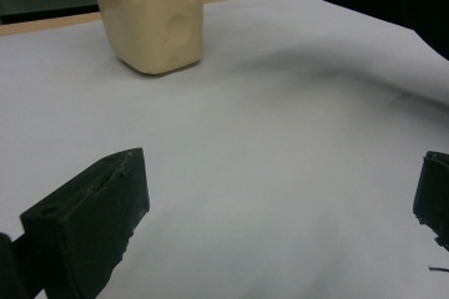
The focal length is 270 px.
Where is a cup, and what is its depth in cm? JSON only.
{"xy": [156, 30], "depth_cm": 25.3}
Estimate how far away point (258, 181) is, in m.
0.20
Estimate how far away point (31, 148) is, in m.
0.20
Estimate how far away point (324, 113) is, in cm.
27.0
